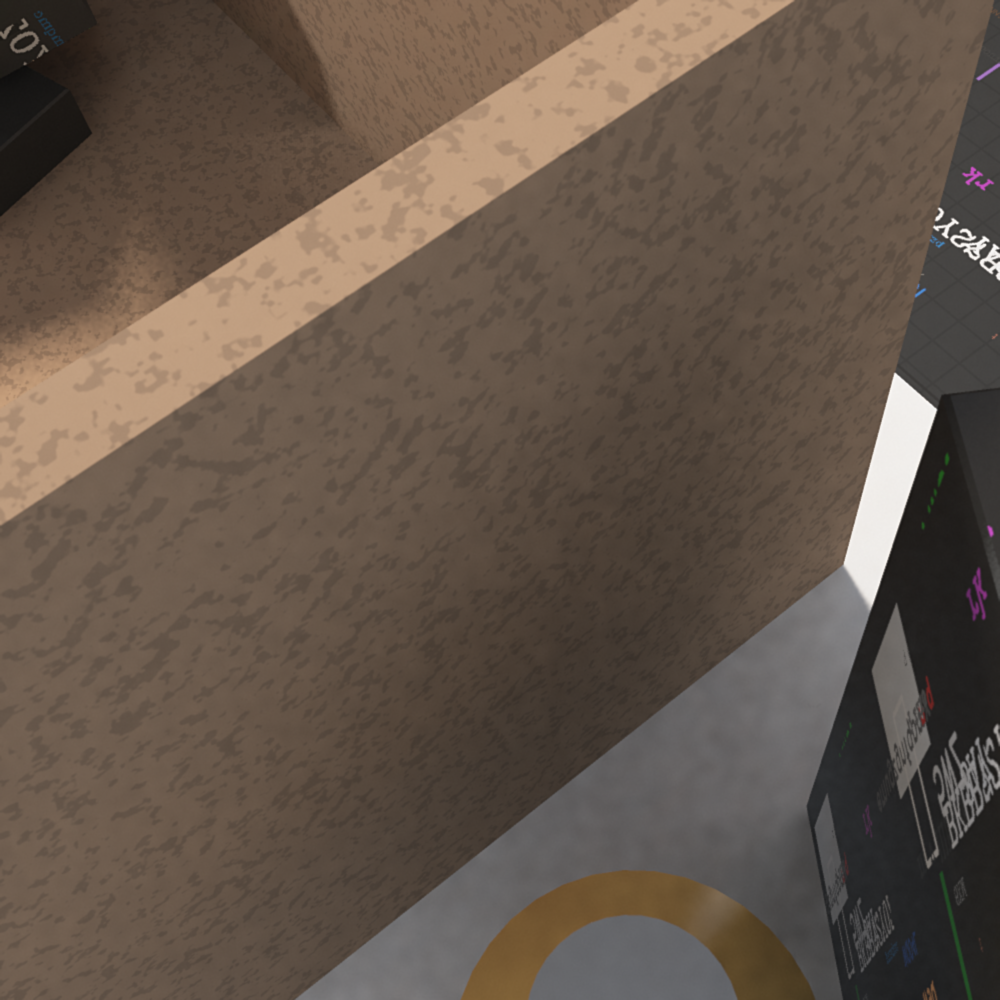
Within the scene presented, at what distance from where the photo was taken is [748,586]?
330 millimetres

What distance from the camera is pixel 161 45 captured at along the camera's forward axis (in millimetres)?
495

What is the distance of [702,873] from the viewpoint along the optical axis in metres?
0.34

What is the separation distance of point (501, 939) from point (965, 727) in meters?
0.09

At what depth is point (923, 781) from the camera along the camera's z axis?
21.0cm

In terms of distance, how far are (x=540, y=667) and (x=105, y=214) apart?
265mm

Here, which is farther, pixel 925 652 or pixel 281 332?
pixel 925 652

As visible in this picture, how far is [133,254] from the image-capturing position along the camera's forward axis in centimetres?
44.8

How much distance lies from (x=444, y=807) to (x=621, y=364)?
0.436 ft

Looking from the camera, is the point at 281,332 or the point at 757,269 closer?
the point at 281,332

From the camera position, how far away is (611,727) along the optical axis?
13.37 inches

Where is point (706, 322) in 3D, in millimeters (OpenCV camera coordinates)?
(33, -28, 216)

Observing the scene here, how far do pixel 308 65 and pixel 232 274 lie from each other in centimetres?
32.1

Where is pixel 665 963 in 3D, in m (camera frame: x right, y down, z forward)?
(0.023, 0.066, 0.191)

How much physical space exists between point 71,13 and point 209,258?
0.10m

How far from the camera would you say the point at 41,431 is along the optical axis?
0.15 m

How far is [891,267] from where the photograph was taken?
0.25 meters

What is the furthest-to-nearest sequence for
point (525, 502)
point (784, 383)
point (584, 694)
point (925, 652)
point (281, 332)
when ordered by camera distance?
point (584, 694) > point (784, 383) > point (525, 502) > point (925, 652) > point (281, 332)

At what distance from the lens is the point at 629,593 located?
0.921 ft

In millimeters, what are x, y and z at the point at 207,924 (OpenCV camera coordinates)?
(-57, 82, 261)

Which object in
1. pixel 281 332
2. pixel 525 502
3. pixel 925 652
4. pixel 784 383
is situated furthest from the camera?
pixel 784 383

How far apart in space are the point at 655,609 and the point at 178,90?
0.961 feet
